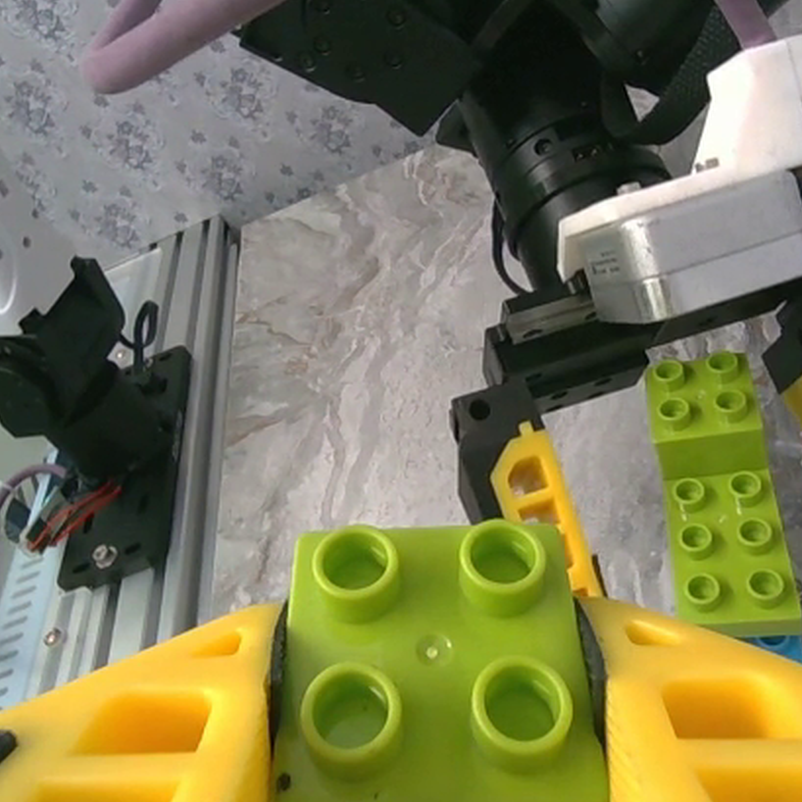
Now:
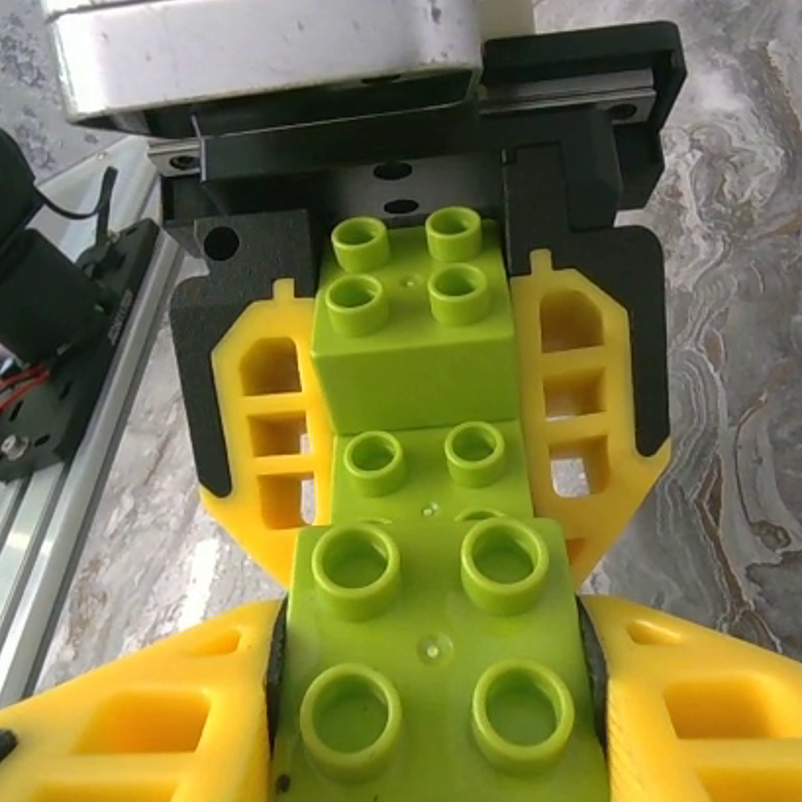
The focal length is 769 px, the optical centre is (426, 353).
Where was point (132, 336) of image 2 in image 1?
[192, 453]
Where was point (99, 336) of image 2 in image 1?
[164, 454]
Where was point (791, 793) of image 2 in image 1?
on the gripper
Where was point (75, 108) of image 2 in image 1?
moved
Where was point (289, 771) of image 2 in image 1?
on the gripper
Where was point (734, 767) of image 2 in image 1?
on the gripper
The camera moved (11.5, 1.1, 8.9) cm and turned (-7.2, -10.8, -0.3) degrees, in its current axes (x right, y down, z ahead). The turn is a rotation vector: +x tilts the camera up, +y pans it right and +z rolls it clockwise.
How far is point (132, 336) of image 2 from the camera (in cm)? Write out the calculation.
Match in image 1: (192, 453)
Lens distortion: small
Without the rotation = (192, 453) rotated by (7.2, 10.8, 0.3) degrees = (345, 353)
Disparity in x = 345 - 132 = 213 px
Pixels from centre = 345 - 426 = -81 px
Depth = (focal length * move right - pixels from centre * move ahead) / disparity = (769 * 11.5 - (-81) * 8.9) / 213 = (8843.5 - (-720.9)) / 213 = 9564.4 / 213 = 44.9 cm
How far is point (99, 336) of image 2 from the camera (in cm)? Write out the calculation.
Match in image 1: (164, 454)
Lens distortion: small
Without the rotation = (164, 454) rotated by (7.2, 10.8, 0.3) degrees = (319, 353)
Disparity in x = 319 - 99 = 220 px
Pixels from centre = 319 - 426 = -107 px
Depth = (focal length * move right - pixels from centre * move ahead) / disparity = (769 * 11.5 - (-107) * 8.9) / 220 = (8843.5 - (-952.3)) / 220 = 9795.8 / 220 = 44.5 cm
